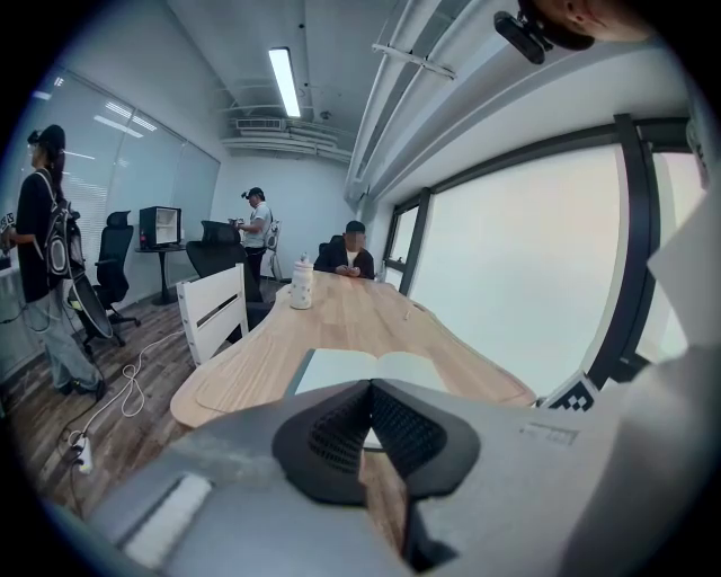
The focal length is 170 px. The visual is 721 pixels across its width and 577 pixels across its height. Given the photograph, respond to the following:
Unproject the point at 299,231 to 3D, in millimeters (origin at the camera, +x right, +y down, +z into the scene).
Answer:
(-1355, -1254, 3223)

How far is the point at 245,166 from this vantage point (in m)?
2.633

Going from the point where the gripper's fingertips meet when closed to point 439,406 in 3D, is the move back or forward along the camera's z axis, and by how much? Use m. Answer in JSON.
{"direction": "back", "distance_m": 0.043}

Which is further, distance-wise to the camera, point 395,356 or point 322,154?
point 322,154

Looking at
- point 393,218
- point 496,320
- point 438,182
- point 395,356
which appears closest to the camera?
point 395,356

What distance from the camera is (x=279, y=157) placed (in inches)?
108.34

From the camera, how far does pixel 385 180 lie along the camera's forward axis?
203.4 cm

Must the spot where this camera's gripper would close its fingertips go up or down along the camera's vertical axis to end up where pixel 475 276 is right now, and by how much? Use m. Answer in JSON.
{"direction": "up", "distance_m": 0.158}

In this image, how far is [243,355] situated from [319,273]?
1.080 m

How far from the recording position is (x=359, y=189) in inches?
101.45

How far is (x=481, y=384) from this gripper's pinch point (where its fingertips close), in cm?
40.7

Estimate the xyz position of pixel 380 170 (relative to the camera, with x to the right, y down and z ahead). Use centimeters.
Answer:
(19.5, -163.0, 197.2)

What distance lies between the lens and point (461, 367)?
411 mm

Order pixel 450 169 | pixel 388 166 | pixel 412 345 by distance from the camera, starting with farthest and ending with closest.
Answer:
pixel 388 166 → pixel 450 169 → pixel 412 345

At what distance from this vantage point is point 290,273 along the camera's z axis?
11.116 ft

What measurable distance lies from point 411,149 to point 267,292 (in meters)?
2.829

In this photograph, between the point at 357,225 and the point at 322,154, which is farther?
the point at 322,154

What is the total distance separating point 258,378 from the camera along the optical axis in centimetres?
25.6

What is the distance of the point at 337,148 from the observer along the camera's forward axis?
2.523 metres

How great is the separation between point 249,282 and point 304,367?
1.069 m

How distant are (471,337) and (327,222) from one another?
3.251 m

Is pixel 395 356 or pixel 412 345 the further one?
pixel 412 345

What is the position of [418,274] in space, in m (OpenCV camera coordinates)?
(0.553, -0.194, 1.723)

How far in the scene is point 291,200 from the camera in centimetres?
303.5

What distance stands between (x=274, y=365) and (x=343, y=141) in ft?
12.055

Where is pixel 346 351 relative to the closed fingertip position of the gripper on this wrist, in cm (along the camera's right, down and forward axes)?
(-5.4, 8.6, 28.2)

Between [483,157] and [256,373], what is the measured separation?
151.2cm
